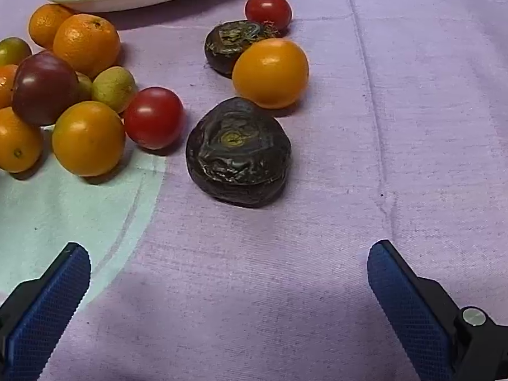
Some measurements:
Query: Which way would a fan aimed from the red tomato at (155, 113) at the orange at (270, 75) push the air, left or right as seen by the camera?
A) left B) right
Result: B
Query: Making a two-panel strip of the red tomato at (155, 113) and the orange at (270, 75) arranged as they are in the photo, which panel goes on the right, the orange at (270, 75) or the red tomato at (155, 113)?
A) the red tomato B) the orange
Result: B
